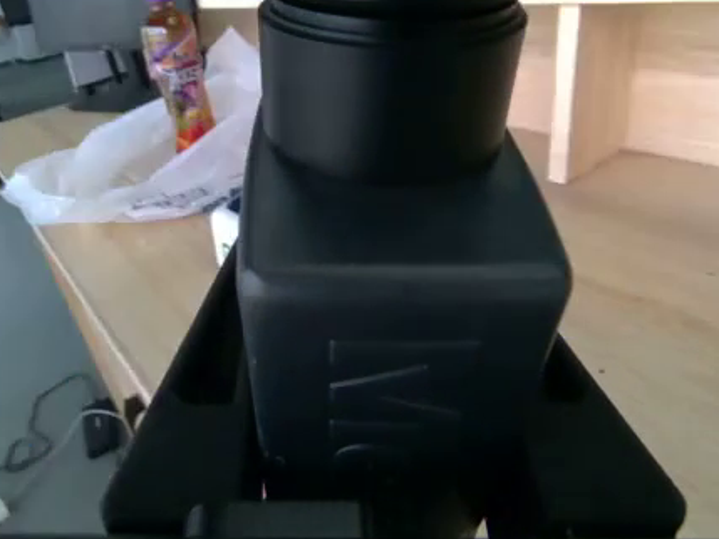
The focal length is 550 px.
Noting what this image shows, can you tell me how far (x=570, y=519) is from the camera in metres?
0.067

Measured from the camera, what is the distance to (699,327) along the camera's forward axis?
0.339 metres

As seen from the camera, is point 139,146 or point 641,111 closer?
point 641,111

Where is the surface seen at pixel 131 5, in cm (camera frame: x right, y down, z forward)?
(-44.8, -51.9, 103.9)

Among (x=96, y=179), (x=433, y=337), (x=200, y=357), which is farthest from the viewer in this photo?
(x=96, y=179)

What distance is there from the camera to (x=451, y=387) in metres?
0.066

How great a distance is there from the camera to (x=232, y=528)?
0.195ft

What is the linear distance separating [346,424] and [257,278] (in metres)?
0.024

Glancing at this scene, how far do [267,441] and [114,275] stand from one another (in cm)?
49.2

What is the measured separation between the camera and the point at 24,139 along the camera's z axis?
1.086 metres

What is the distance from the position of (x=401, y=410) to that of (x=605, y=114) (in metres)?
0.516

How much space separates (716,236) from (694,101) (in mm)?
142

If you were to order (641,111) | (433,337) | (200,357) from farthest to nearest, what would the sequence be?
(641,111)
(200,357)
(433,337)

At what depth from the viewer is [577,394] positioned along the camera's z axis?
87mm

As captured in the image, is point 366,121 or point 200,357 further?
point 200,357

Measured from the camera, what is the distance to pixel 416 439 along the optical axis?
0.238 ft

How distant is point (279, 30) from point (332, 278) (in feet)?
0.094

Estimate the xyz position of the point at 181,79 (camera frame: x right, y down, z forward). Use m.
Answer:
(-0.210, -0.225, 0.632)

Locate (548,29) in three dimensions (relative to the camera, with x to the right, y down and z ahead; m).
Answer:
(0.190, -0.243, 0.562)

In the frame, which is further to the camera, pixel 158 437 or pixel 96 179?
pixel 96 179

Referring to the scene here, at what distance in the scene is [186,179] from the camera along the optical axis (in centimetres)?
56.9

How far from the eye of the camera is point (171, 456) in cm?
7.0

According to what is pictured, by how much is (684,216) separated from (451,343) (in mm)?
448
